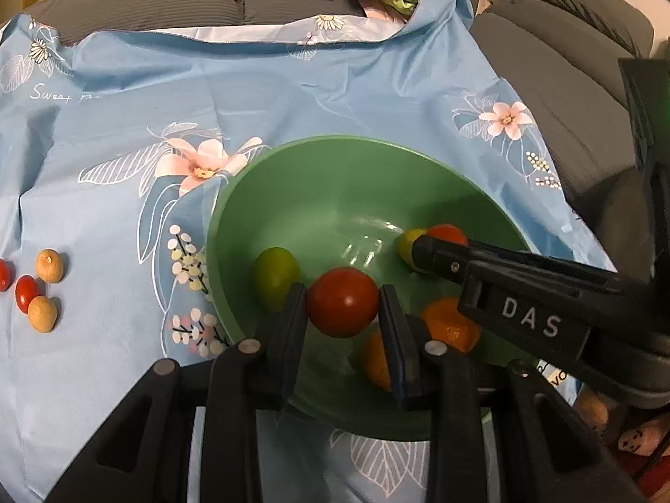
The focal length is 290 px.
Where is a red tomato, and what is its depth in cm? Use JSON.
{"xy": [344, 297], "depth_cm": 10.5}
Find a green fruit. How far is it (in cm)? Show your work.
Pixel: (276, 268)
Edges: (258, 299), (289, 252)
Apparent span = √((289 − 258)² + (299 − 252)²) = 56 px
Physical span ≈ 3.6 cm
Depth = focal length × physical span / apparent span = 290 × 3.6 / 56 = 18.6 cm
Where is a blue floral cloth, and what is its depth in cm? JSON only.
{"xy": [106, 146], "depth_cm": 23.4}
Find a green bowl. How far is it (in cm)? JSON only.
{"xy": [336, 199], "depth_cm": 23.7}
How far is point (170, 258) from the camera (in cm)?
15.6
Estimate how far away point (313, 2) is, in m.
0.459
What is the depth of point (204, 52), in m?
0.400
